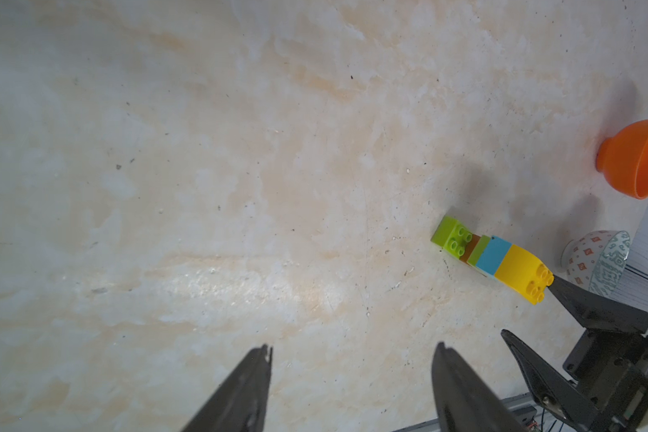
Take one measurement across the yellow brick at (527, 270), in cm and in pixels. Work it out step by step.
Physical span ≈ 3.1 cm
Edge pixels: (514, 289), (537, 258)
Span in pixels = sqrt((537 - 514)^2 + (289 - 258)^2) = 39 px
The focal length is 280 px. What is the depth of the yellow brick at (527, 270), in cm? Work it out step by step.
Depth = focal length * physical span / span in pixels = 280 * 3.1 / 39 = 22.3 cm
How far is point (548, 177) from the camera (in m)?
0.385
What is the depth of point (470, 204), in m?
0.322
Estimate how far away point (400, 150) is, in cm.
25.7
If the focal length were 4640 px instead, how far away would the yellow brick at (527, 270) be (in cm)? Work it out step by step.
Depth = focal length * physical span / span in pixels = 4640 * 3.1 / 39 = 368.8 cm
